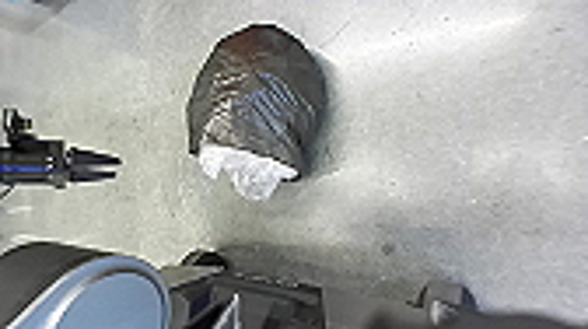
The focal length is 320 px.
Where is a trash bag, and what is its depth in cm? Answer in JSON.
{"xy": [257, 99], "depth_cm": 58.4}
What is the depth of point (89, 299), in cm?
25.8
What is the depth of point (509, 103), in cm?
53.7
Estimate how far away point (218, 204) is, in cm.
88.8
